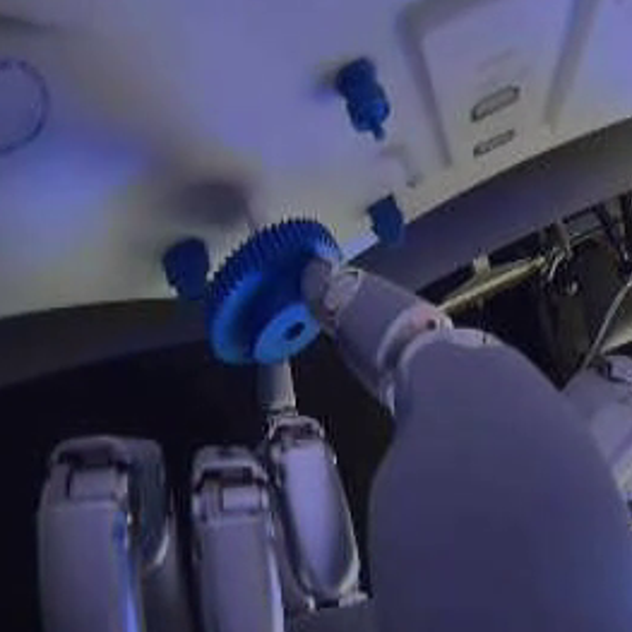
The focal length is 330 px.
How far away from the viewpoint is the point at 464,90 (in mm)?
115

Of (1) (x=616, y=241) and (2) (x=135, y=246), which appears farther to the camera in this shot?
(1) (x=616, y=241)

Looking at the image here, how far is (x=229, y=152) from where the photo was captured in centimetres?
11.6

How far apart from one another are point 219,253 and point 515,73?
0.15 metres

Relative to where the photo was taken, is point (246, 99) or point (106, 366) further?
point (106, 366)

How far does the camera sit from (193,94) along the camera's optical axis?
0.286ft

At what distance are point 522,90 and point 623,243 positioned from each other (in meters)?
0.67

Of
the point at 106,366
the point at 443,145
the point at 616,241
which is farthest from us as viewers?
the point at 616,241

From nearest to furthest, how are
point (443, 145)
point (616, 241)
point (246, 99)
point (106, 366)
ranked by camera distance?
1. point (246, 99)
2. point (443, 145)
3. point (106, 366)
4. point (616, 241)

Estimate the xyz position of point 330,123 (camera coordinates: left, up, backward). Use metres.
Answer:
(-0.004, 0.061, -0.123)

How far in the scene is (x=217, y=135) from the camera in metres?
0.11

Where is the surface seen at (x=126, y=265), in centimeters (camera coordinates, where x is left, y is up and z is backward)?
(8.6, 2.2, -13.9)

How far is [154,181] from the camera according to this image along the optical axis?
4.27 inches

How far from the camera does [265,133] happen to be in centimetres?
11.5

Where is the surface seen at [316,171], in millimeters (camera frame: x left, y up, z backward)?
(1, 54, -150)

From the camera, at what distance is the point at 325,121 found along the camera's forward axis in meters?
0.12

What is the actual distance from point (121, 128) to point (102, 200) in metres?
0.03

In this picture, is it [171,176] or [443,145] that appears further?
[443,145]

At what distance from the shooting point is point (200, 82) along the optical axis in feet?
0.28

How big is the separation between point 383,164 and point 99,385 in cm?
22.8

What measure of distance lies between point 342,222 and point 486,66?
120mm

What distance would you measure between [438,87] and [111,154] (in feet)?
0.36

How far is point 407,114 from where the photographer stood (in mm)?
132
